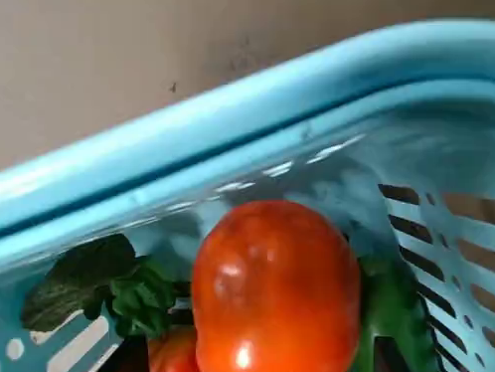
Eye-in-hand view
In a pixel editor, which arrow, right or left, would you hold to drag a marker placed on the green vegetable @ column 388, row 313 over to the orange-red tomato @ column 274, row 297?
left
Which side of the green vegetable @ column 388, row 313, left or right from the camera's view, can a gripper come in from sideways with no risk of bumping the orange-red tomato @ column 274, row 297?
right
